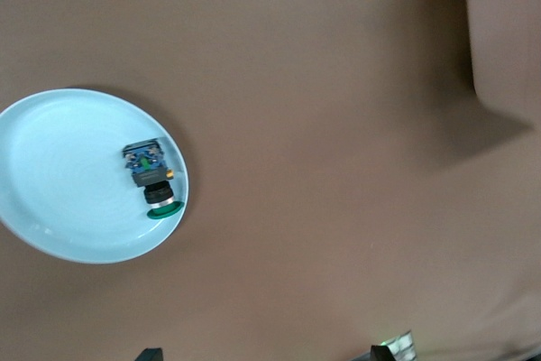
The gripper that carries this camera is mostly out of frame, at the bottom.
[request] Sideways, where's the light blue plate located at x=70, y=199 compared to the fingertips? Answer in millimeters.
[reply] About 224 millimeters to the left, I think.
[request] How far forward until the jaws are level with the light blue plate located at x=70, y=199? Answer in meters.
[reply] About 0.210 meters along the axis.
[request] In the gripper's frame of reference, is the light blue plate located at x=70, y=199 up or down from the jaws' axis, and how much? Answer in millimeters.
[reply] The gripper should go 67 millimeters up.
